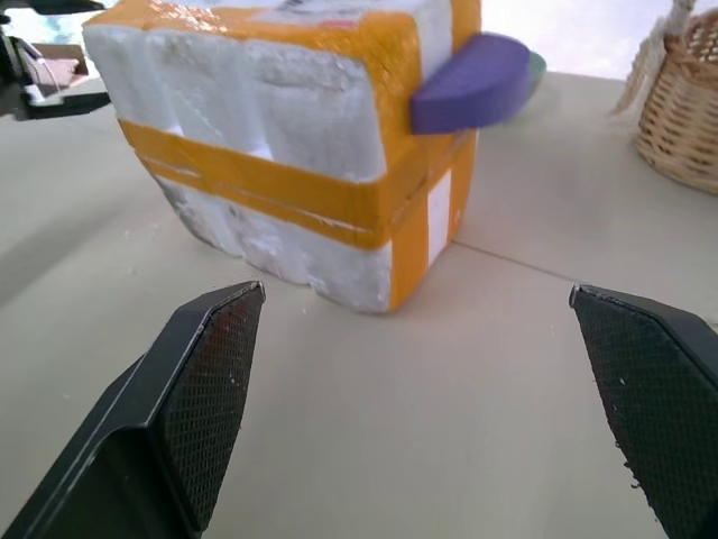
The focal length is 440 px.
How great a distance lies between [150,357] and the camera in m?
0.07

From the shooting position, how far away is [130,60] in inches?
10.69

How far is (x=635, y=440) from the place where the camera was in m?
0.08

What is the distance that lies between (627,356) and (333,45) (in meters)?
0.17

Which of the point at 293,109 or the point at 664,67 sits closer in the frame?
the point at 293,109

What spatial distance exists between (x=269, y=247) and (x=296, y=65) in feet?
0.54

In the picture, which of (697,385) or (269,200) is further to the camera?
(269,200)

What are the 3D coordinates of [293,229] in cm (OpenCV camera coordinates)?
(-4.2, -2.7, 30.5)

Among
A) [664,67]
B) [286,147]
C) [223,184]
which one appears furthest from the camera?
[664,67]

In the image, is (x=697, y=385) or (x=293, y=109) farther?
(x=293, y=109)

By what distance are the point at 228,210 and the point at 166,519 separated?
0.30m

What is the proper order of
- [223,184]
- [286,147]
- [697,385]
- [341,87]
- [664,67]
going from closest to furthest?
[697,385]
[341,87]
[286,147]
[223,184]
[664,67]

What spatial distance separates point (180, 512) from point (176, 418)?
14mm

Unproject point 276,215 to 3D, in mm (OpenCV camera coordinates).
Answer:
(-53, -36, 303)

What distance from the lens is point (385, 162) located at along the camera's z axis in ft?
0.75

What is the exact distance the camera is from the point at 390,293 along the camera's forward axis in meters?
0.32

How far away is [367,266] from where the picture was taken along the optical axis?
29.1 centimetres

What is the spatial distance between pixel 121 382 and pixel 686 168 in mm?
501

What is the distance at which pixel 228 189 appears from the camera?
0.32 meters

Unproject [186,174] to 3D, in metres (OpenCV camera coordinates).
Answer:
(-0.128, -0.071, 0.336)

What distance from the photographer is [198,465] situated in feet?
0.22

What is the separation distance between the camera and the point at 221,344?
0.08 m

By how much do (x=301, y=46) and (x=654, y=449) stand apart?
0.640 feet
